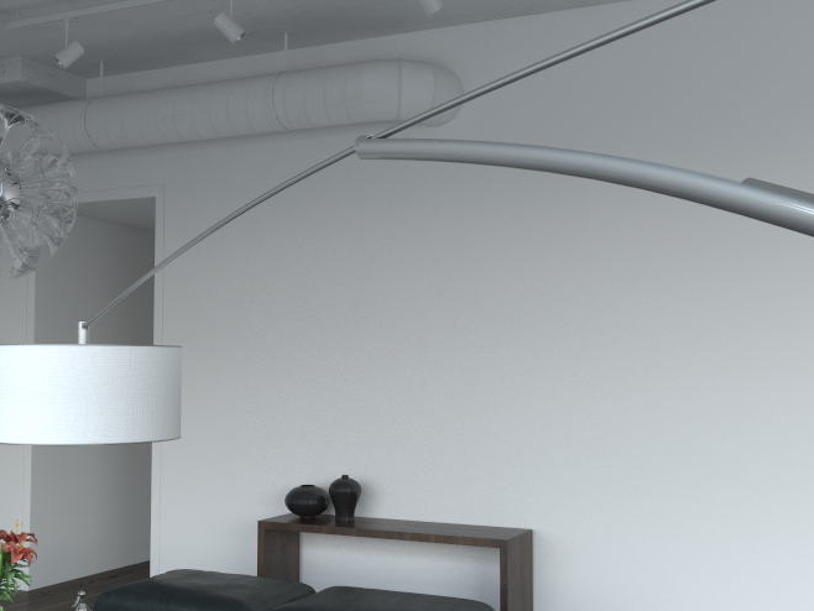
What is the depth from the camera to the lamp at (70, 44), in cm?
546.4
